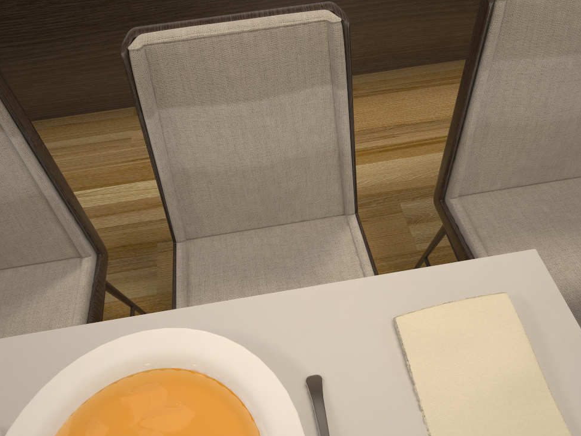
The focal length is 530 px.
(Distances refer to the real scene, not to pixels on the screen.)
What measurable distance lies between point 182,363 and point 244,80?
0.48m

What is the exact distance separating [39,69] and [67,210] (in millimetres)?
1190

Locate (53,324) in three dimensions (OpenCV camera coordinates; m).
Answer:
(-0.45, 0.20, 1.02)

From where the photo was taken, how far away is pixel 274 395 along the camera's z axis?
0.57 meters

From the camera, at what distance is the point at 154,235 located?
5.68ft

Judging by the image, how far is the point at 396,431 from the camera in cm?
57

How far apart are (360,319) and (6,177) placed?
70cm

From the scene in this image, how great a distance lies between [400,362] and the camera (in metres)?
0.62

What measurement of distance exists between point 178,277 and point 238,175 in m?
0.24

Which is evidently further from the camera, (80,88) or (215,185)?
(80,88)

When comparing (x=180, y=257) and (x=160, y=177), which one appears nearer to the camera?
(x=160, y=177)

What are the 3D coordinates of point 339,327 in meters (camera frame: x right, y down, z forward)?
(0.06, 0.13, 0.65)

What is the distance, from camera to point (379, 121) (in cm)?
201

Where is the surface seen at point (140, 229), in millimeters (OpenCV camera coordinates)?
(-491, 39, 1751)

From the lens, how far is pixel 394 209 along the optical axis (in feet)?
5.70

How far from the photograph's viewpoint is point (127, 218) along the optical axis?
179 centimetres

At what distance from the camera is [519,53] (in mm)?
925

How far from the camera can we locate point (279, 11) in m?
0.85

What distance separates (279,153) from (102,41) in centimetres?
126

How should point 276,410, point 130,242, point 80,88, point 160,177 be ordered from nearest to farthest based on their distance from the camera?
point 276,410, point 160,177, point 130,242, point 80,88

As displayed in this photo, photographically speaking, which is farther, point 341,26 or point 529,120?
point 529,120

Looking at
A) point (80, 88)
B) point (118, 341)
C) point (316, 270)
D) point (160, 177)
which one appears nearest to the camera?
point (118, 341)

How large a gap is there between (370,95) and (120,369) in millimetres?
1724
